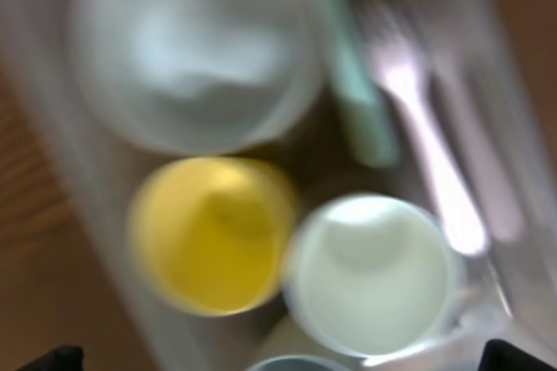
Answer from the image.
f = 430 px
How wide is the yellow cup located at (211, 217) from the gripper's point of view? No need to be exact. Don't use digits.
Answer: eight centimetres
What is the distance between the camera and the white fork located at (397, 54)? No need to be exact. Don't use digits.
Answer: twenty-six centimetres
Range to the yellow cup located at (211, 217)? No need to be exact. Don't use digits.
Answer: twenty-seven centimetres
Now find how far the white fork located at (397, 54) is from the yellow cup located at (211, 217). No need to be exact. Don't use digits.
Answer: fifteen centimetres
